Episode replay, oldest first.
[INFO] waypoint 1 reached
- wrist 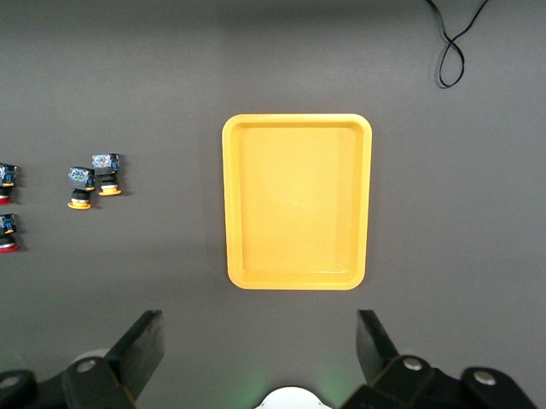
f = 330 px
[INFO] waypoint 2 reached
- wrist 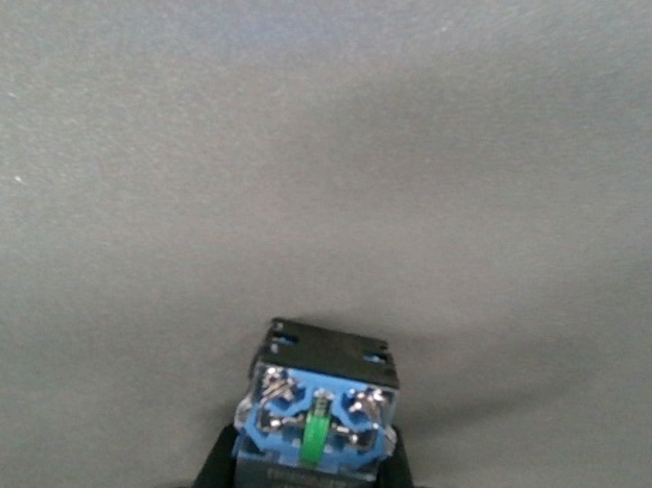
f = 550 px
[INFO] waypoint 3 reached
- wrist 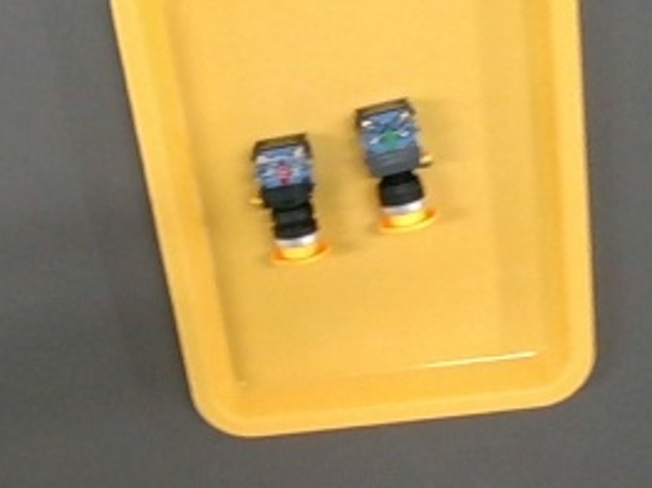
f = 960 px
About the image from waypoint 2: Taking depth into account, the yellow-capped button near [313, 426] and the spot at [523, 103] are 9 cm apart.
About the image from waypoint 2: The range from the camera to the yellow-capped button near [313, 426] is 12 cm.
